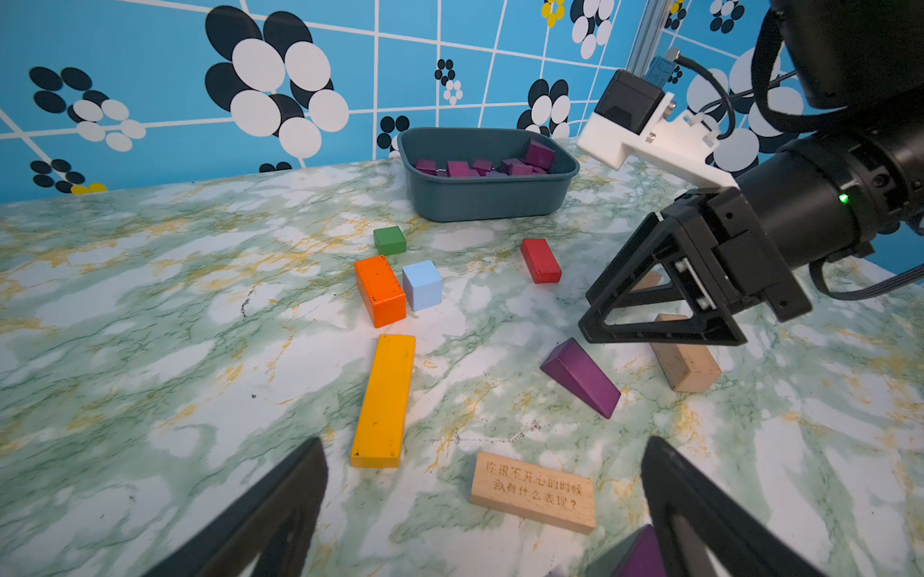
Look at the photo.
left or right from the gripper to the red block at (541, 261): right
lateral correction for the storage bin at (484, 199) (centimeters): 0.9 to the right
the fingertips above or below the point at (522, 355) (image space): below
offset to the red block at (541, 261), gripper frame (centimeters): 7.3 to the right / 7.0 down / 27.3 forward
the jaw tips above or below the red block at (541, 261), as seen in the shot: below
